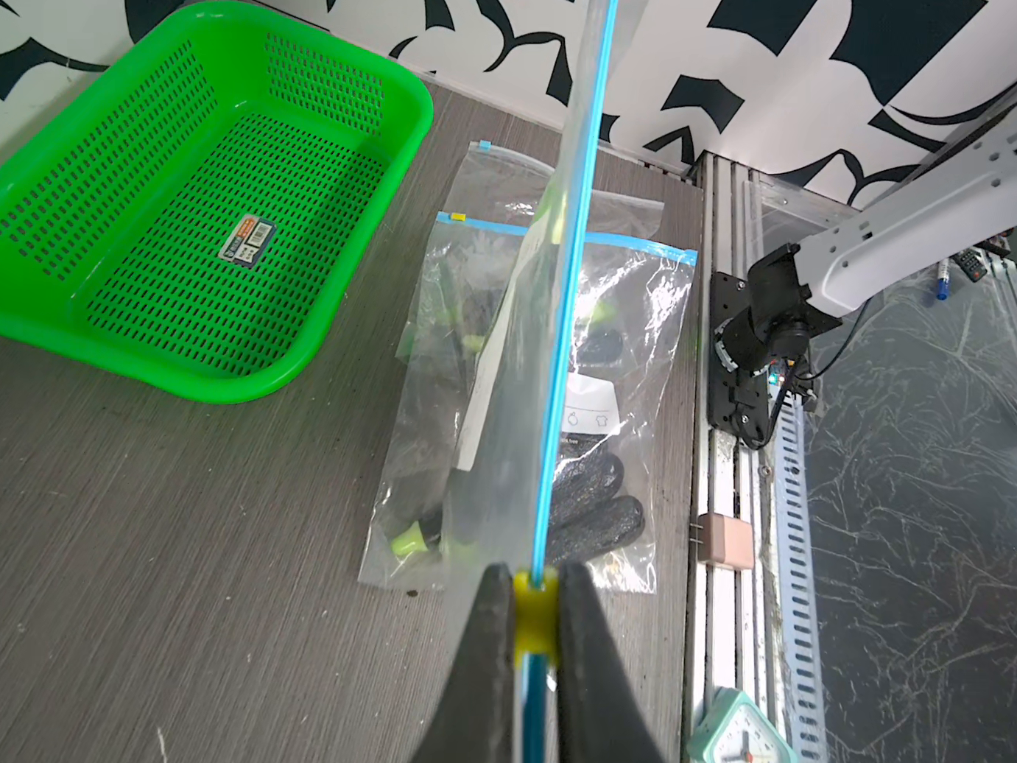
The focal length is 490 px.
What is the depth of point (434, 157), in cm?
61.0
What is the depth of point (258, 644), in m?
0.358
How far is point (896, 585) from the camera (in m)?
0.504
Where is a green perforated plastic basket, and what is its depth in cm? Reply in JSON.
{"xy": [99, 254], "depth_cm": 43.4}
